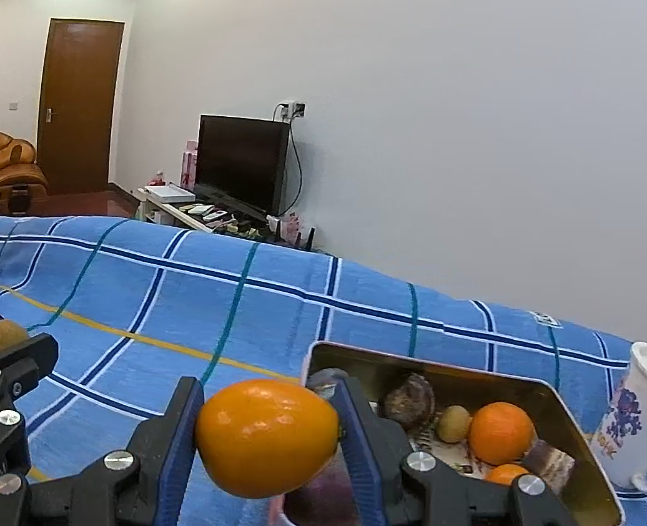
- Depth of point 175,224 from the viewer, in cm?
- That's 209 centimeters.
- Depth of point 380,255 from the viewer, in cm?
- That's 154 centimeters.
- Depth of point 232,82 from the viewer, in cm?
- That's 214 centimeters.
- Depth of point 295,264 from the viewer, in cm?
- That's 35 centimeters.
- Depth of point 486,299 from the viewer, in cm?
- That's 124 centimeters.
